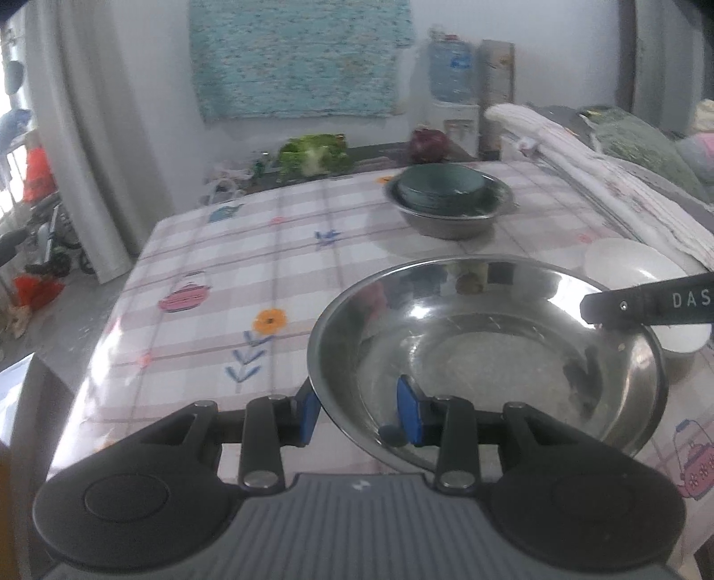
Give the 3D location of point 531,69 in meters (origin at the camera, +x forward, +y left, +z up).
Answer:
(1.596, -1.147, 1.577)

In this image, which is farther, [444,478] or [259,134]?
[259,134]

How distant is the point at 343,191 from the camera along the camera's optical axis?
0.534 m

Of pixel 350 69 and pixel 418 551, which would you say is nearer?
pixel 418 551

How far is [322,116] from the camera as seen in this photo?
187.1 cm

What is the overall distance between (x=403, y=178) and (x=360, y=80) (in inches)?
71.17

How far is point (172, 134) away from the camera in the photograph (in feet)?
4.730

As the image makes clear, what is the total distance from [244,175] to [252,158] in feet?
0.673

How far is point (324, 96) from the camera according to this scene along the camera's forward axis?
1.778 meters

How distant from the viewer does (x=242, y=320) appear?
33.4 centimetres

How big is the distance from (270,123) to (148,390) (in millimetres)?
2038

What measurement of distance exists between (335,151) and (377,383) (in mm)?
664

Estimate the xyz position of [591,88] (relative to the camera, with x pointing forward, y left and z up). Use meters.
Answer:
(1.653, -1.756, 1.646)

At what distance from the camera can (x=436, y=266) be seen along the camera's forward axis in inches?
8.57

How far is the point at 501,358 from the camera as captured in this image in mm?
187

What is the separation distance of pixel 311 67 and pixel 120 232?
57.11 inches

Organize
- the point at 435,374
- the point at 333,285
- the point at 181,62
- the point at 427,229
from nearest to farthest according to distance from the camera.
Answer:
the point at 435,374
the point at 333,285
the point at 427,229
the point at 181,62

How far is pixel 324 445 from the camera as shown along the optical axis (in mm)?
225

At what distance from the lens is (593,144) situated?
546 mm

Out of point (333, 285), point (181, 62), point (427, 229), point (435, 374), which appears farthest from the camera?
point (181, 62)

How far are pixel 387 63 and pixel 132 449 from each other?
2.223m

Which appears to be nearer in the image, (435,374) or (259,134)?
(435,374)

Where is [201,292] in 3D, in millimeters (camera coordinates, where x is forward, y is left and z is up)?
(378, 195, 16)
